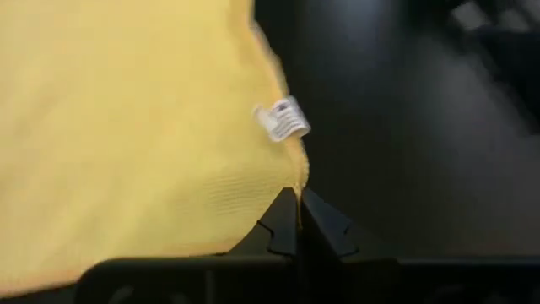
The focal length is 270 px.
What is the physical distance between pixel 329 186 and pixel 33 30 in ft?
0.67

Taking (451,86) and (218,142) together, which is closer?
(218,142)

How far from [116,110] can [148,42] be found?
0.05 m

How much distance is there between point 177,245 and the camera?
0.386 feet

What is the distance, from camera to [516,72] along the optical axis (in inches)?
7.46

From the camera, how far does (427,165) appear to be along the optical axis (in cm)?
15.2

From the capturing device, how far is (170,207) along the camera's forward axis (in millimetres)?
125

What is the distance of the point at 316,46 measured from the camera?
189mm

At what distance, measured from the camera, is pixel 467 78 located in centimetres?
18.5

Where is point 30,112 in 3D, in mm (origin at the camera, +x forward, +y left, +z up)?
(143, 128, 22)

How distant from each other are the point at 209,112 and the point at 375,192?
9.8 centimetres

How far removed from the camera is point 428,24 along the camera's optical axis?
209 millimetres

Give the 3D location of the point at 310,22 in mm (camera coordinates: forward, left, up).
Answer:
(199, -28, 97)

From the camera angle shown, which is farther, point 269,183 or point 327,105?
point 327,105

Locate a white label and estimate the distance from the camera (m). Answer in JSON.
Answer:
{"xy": [283, 120], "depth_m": 0.133}

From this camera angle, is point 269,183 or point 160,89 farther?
point 160,89

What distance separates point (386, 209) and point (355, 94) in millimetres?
73

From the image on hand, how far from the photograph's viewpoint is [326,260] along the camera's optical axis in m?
0.07
